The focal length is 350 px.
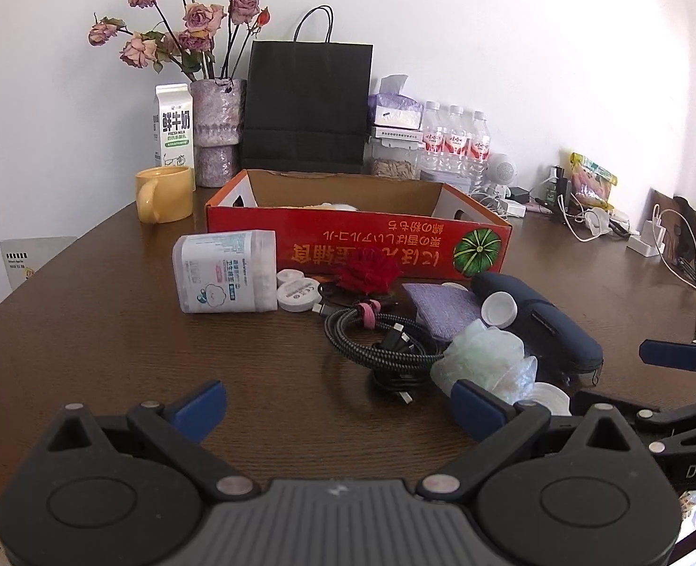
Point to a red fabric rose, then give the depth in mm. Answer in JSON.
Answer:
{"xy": [372, 274], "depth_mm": 311}

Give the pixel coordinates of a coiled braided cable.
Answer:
(370, 335)

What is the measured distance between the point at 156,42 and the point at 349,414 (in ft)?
2.358

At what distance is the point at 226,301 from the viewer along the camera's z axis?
10.78 inches

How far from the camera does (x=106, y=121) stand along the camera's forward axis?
691 mm

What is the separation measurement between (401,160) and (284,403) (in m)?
0.625

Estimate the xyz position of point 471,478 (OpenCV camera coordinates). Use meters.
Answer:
(0.025, 0.039, 0.060)

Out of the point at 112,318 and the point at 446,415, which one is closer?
the point at 446,415

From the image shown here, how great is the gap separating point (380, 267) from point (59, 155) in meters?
0.999

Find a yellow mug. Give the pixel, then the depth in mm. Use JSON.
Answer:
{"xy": [165, 193], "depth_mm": 464}

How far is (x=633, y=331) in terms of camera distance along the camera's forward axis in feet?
1.055

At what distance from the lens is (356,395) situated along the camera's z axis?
22.0 centimetres

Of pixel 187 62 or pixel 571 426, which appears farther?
pixel 187 62

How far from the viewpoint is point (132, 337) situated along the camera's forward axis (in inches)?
9.63

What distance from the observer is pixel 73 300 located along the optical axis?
27.7cm

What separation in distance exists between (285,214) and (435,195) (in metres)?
0.323

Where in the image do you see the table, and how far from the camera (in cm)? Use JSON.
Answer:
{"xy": [106, 321], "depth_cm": 25.7}

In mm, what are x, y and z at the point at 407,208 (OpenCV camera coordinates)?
(99, -124, 572)

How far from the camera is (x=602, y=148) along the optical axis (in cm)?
81.9

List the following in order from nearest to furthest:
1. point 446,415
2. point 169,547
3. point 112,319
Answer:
point 169,547 < point 446,415 < point 112,319

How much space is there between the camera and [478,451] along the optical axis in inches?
2.73
